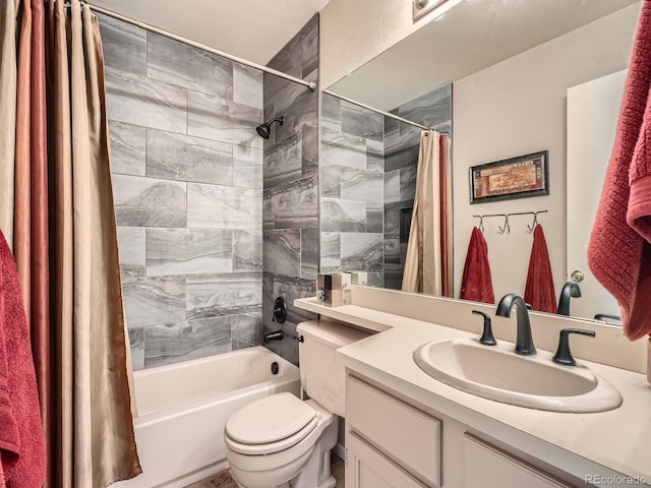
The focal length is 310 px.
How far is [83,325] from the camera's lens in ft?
3.79

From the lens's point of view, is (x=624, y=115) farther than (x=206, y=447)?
No

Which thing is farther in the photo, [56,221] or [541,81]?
[56,221]

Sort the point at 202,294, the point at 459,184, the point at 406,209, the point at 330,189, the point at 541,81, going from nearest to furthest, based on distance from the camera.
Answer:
the point at 541,81 → the point at 459,184 → the point at 406,209 → the point at 330,189 → the point at 202,294

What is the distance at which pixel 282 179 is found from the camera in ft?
7.21

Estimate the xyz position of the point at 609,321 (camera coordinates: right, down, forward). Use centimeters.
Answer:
(76, 21, 82)

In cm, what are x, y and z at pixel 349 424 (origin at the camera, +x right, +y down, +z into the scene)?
(7, 56, 95)

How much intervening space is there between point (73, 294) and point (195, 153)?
1.28m

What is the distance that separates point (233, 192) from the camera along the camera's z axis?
7.50 ft

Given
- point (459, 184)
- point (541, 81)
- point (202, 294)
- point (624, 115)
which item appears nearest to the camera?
point (624, 115)

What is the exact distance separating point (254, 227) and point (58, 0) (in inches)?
60.1

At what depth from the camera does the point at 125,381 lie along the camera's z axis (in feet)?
4.21

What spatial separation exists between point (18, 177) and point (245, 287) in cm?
146

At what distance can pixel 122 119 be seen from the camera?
6.23ft

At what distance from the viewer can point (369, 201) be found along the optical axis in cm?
164

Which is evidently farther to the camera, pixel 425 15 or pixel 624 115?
pixel 425 15

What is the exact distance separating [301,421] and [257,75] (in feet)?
7.85

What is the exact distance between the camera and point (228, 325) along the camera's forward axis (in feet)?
7.41

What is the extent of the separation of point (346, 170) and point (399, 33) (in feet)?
2.25

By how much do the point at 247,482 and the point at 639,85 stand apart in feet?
5.42

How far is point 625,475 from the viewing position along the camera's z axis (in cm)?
44

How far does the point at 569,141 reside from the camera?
90 centimetres

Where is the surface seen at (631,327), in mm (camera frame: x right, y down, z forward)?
(562, 154, 562)
